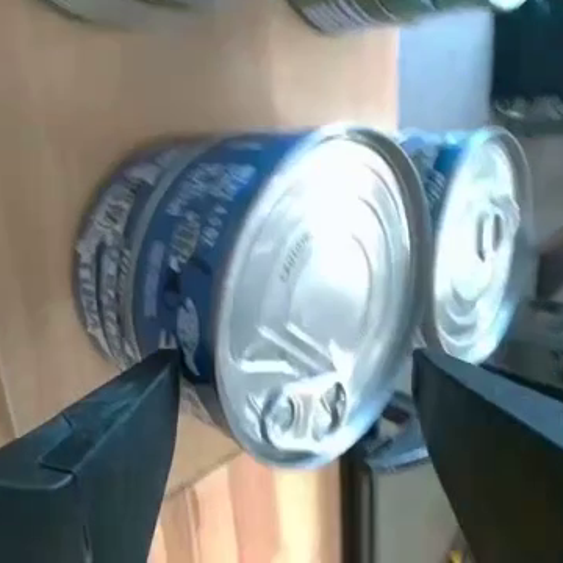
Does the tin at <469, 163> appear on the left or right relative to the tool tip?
right
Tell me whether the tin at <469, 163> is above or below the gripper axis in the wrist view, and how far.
1.3 inches up
